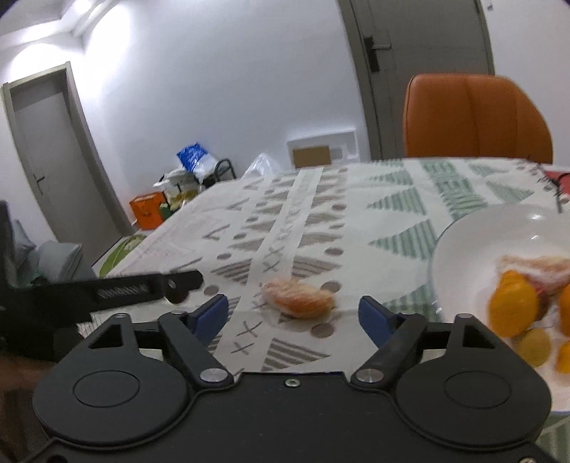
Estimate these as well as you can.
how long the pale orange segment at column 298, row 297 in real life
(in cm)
6.3 cm or so.
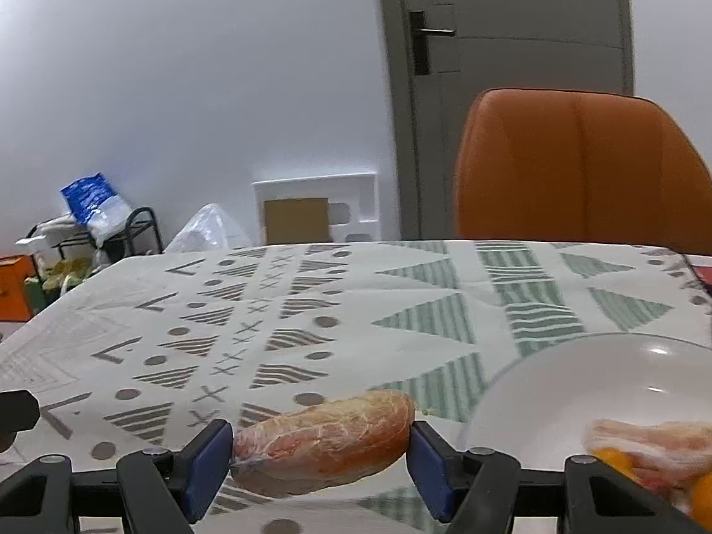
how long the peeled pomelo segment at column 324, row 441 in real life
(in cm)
5.2 cm or so.
